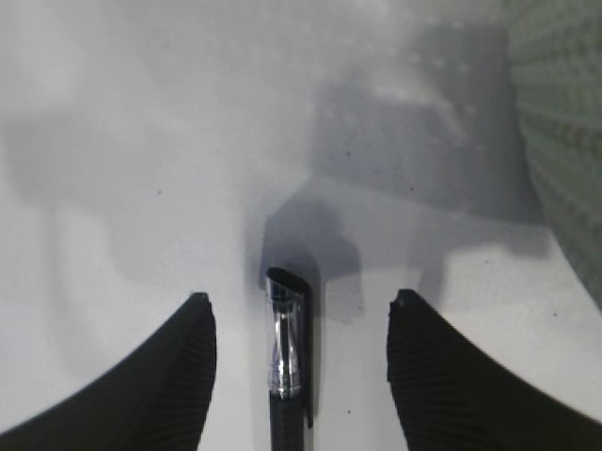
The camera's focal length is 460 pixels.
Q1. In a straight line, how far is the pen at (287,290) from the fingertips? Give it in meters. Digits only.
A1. 0.010

